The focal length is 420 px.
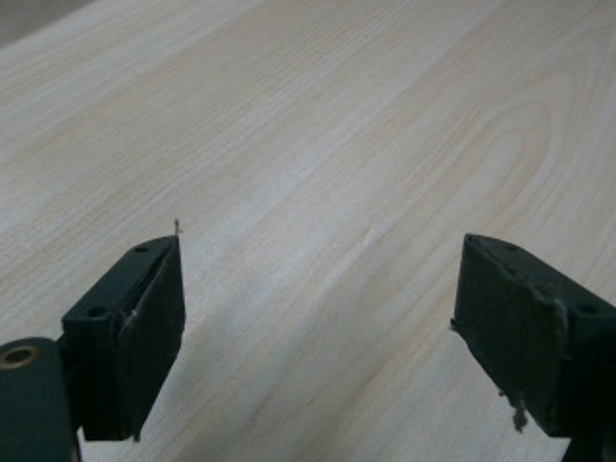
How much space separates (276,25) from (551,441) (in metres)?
0.184

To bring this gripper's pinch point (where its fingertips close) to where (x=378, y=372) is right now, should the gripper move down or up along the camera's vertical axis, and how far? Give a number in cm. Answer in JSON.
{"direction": "down", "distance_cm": 3.3}

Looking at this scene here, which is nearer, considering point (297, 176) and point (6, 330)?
point (6, 330)

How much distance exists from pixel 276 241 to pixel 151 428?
64mm

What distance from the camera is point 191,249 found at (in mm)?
132

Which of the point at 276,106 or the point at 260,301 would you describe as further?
the point at 276,106

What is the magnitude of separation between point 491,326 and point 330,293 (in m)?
0.054

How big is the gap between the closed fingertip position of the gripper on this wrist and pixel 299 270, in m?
0.021

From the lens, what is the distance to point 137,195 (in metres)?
0.138

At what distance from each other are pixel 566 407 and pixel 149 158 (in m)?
0.136

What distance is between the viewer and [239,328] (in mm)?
122

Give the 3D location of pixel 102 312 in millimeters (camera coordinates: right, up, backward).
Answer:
(-32, -13, -63)

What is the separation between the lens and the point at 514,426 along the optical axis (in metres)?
0.118

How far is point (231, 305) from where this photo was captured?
0.125 meters

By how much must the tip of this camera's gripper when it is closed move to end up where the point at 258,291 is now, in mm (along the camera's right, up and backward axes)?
(-19, -11, -14)

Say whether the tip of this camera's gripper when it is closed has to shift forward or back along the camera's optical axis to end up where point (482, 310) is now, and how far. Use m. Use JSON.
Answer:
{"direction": "back", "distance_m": 0.024}

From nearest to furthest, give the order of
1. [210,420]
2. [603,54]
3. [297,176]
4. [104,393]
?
[104,393], [210,420], [297,176], [603,54]

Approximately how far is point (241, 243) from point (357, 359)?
5.0 cm

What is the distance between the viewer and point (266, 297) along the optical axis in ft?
0.418

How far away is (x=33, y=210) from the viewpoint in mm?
131

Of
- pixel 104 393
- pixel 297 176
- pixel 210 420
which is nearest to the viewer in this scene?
pixel 104 393

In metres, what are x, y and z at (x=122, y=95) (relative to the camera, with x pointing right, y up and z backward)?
(-0.072, 0.053, -0.158)

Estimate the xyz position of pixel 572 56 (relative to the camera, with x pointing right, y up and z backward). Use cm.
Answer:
(12.5, 8.3, -20.3)

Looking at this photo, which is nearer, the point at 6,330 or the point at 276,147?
the point at 6,330

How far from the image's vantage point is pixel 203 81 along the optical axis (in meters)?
0.166

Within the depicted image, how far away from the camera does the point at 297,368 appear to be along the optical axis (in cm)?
11.8

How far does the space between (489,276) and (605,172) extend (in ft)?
0.395
